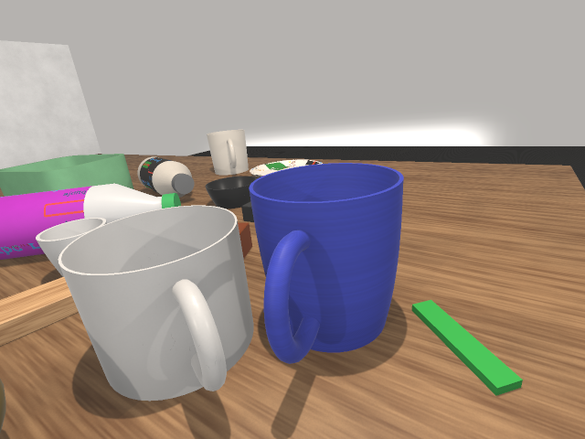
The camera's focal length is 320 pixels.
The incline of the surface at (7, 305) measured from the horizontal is 0°.
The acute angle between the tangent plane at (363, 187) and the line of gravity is 1°.
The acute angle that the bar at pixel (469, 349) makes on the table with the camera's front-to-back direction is 12°.
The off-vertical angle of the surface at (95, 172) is 0°.
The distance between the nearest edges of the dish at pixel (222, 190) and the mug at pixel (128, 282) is 0.20m.
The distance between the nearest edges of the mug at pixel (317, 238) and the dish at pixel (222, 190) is 0.21m.
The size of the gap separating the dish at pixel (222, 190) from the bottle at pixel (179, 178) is 0.03m.
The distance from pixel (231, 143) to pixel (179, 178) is 0.17m.
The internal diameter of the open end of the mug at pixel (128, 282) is 0.09m.
